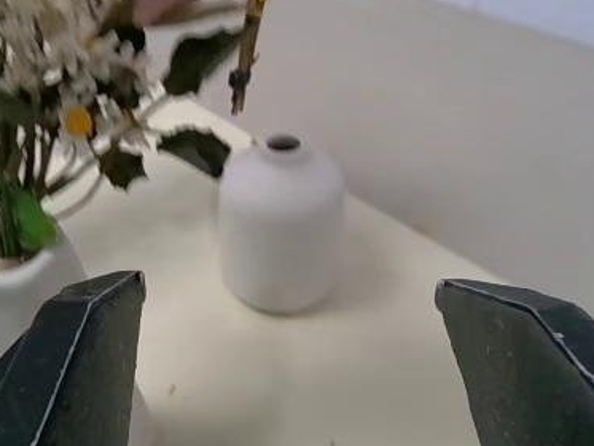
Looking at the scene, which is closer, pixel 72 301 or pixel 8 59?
pixel 72 301

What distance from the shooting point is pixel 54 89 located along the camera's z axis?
167 millimetres

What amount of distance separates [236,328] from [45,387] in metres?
0.30

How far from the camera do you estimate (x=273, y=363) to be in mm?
339

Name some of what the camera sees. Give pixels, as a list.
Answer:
- short rounded white vase [281, 225]

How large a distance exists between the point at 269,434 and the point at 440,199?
0.773 feet

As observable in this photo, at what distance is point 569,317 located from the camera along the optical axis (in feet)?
0.26

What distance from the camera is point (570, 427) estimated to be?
71mm

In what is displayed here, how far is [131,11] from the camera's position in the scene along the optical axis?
0.16 m

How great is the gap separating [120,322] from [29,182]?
0.418 ft

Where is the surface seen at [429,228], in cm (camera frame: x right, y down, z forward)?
(9.0, 0.4, 44.1)

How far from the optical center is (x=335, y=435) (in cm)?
30.7

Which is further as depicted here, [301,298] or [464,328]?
[301,298]

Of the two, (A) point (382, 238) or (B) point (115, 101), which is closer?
(B) point (115, 101)

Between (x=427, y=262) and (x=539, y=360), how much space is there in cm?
33.8

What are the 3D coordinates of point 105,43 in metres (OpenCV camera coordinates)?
(-0.050, -0.047, 0.162)

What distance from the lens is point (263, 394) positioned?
323mm

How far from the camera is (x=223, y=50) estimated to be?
0.21 meters
